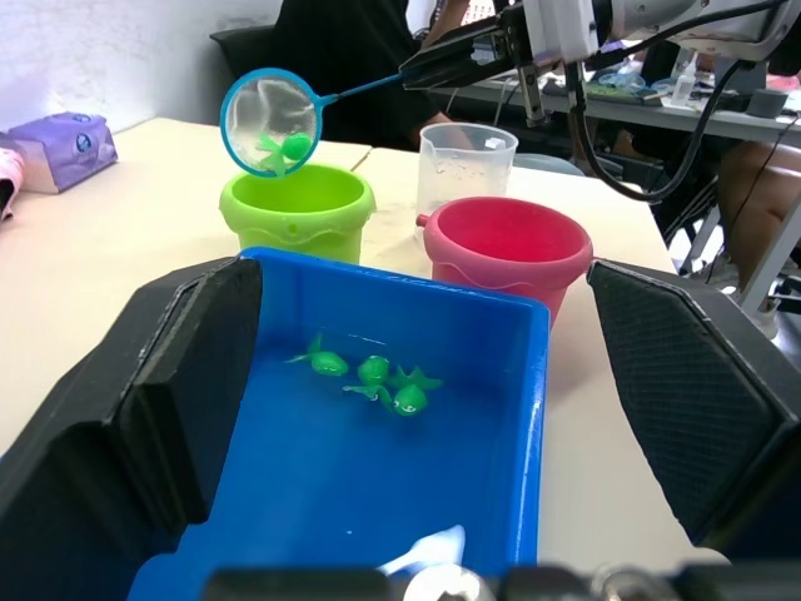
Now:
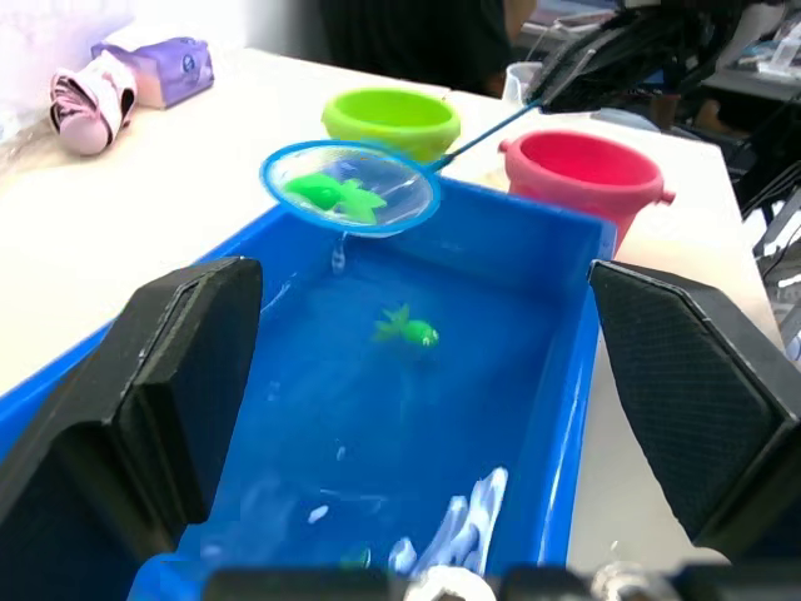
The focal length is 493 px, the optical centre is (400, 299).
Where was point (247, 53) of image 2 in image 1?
[155, 123]
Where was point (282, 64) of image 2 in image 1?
[191, 133]
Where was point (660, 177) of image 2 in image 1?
[588, 243]
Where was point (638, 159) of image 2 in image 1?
[564, 225]
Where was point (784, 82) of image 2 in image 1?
[686, 114]
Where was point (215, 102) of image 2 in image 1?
[117, 181]
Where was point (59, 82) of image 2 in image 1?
out of view
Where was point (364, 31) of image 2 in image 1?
hidden
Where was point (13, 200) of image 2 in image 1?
out of view
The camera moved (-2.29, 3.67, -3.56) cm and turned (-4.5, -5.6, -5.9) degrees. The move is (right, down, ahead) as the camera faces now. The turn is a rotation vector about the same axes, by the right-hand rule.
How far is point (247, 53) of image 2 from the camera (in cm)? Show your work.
Same point in image 1: (155, 123)
Lens distortion: small
Without the rotation = (155, 123) rotated by (4.5, 5.6, 5.9) degrees = (226, 64)
Parallax in x = 226 − 247 = -21 px
Pixels from centre = 226 − 400 = -174 px
Depth = (focal length × move right − pixels from centre × move ahead) ÷ parallax = (493 × (-2.29) − (-174) × (-3.56)) ÷ (-21) = (-1128.97 − 619.44) ÷ (-21) = -1748.41 ÷ (-21) = 83.3 cm
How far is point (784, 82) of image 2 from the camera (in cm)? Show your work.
Same point in image 1: (686, 114)
Lens distortion: small
Without the rotation = (686, 114) rotated by (4.5, 5.6, 5.9) degrees = (787, 90)
Parallax in y = 90 − 82 = 8 px, too small to triangulate
Depth by eye ≈ 100.4 cm
